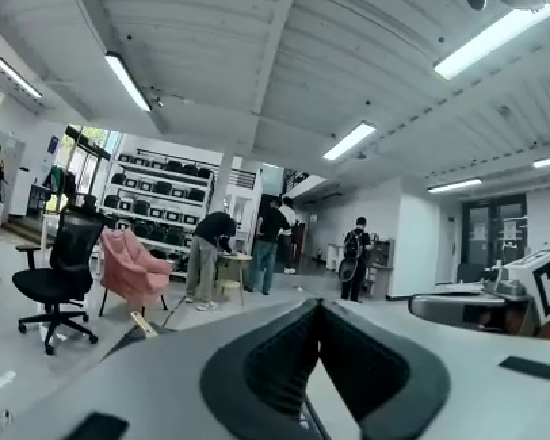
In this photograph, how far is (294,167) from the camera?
440.6 cm

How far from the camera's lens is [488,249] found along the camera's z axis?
3390mm

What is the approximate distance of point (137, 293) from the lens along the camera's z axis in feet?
5.954

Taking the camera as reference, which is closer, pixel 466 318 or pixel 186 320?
pixel 466 318

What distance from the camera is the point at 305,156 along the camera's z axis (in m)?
4.221

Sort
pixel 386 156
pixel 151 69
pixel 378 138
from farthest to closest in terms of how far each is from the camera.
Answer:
pixel 386 156
pixel 378 138
pixel 151 69

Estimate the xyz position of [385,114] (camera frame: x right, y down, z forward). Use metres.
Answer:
(1.421, -1.404, 2.229)

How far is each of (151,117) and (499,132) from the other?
18.337 feet

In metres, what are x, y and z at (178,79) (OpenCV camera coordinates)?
(-1.385, -1.837, 2.357)

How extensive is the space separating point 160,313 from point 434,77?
12.907 feet

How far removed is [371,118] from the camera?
2.412 m

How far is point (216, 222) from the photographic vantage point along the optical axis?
8.985 ft

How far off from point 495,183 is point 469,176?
88.2cm

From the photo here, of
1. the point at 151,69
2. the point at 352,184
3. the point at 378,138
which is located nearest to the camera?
the point at 151,69

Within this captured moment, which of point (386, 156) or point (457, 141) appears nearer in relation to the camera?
point (457, 141)

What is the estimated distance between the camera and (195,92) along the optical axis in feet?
8.622

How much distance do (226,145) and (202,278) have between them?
2726mm

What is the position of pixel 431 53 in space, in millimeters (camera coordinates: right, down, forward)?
(1341, -1506, 1143)

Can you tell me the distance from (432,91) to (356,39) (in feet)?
3.521

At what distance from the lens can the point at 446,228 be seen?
4.068 m

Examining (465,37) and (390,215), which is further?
(390,215)

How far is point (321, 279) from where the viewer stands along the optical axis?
4.423 meters

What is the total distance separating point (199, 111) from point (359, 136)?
8.493ft
